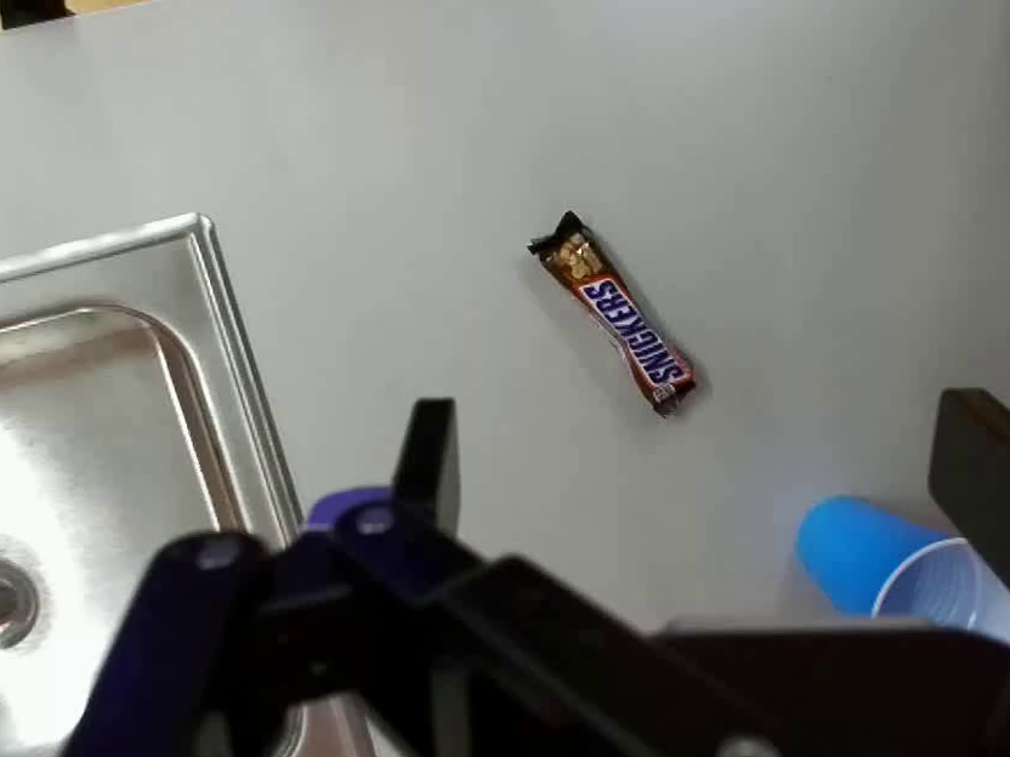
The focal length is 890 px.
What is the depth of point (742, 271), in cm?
53.1
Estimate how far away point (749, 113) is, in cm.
51.8
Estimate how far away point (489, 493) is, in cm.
52.7
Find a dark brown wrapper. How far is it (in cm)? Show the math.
Pixel: (572, 255)
Edge pixels: (553, 233), (683, 397)
Size in the image = √((683 − 553)² + (397 − 233)²) = 209 px
Physical size ≈ 12.1 cm
Distance from the camera = focal length × physical size ÷ size in the image = 890 × 12.1 ÷ 209 = 51.5 cm
